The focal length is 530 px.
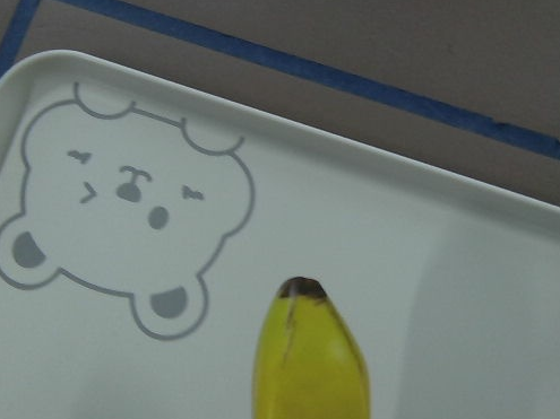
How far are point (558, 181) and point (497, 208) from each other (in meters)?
0.03

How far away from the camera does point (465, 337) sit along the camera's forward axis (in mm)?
232

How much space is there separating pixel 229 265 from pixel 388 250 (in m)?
0.07

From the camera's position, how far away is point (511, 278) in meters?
0.24

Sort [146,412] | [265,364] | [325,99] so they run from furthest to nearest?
1. [325,99]
2. [146,412]
3. [265,364]

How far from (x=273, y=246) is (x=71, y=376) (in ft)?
0.34

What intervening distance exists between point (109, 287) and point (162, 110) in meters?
0.09

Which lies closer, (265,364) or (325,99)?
(265,364)

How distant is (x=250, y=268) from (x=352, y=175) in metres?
0.06

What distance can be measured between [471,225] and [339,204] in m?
0.06

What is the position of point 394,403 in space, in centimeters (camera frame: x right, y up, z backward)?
(4.9, -8.3, -22.8)

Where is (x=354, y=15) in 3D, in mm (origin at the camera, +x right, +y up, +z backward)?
(37, 95, -256)

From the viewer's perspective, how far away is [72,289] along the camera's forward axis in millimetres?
236

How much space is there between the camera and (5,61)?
25.5 cm

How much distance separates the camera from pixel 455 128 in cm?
24.8

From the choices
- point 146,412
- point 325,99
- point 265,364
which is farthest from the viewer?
point 325,99

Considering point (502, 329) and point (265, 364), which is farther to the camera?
point (502, 329)

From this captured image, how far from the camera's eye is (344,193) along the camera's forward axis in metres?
0.24

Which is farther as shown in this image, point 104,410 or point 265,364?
point 104,410

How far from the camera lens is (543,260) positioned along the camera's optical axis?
23.7 centimetres

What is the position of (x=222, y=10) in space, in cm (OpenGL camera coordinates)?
(-2.9, 9.9, -25.7)

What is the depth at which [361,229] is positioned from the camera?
0.24m

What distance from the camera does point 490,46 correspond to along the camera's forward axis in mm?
253
